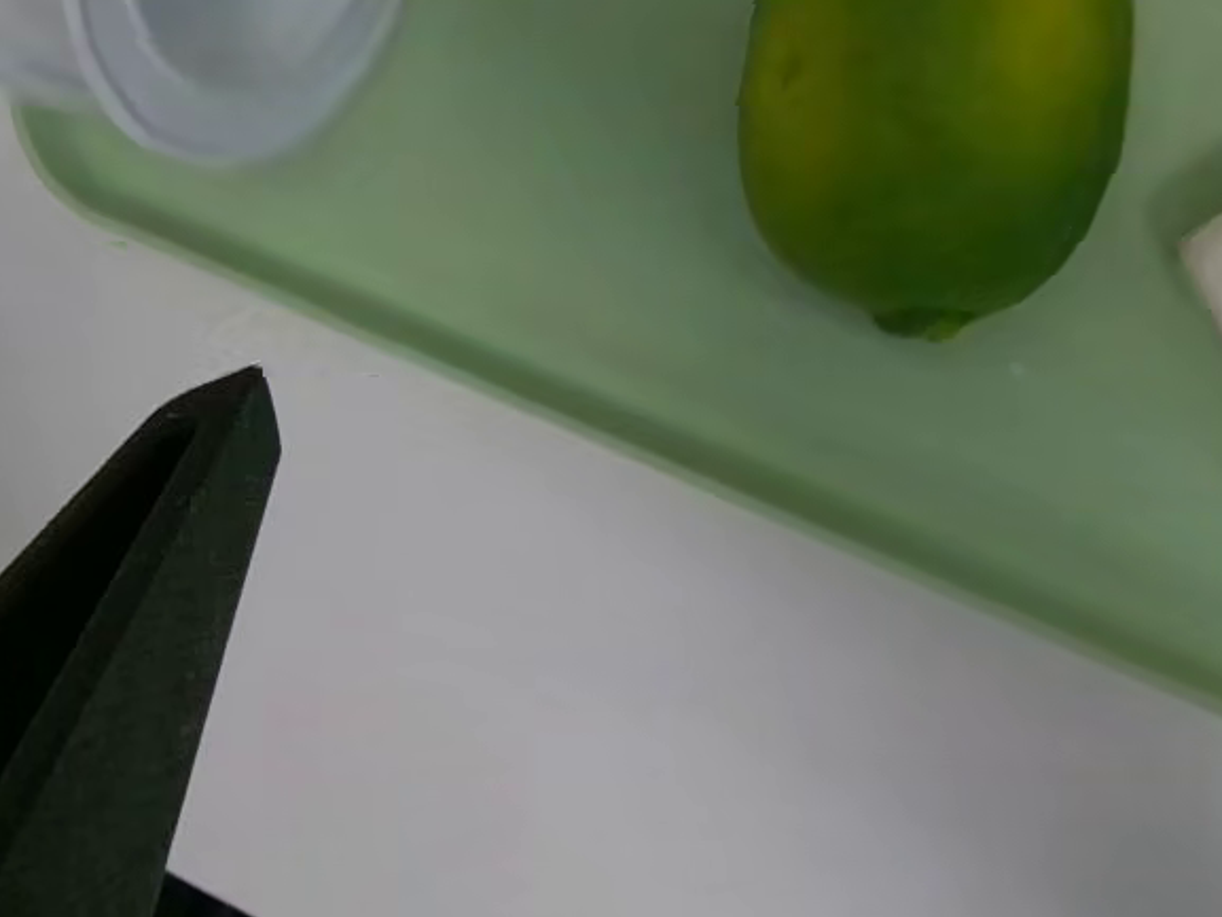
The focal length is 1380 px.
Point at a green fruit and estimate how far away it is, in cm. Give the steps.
Location: (937, 62)
Edges: (753, 32), (1125, 96)
Apparent size = √((1125 − 753)² + (96 − 32)²) = 377 px
Real size ≈ 6.0 cm
Distance from the camera = focal length × real size ÷ apparent size = 1380 × 6.0 ÷ 377 = 22.0 cm
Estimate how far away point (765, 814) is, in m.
0.291
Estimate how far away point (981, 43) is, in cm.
20.3
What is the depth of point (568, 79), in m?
0.283
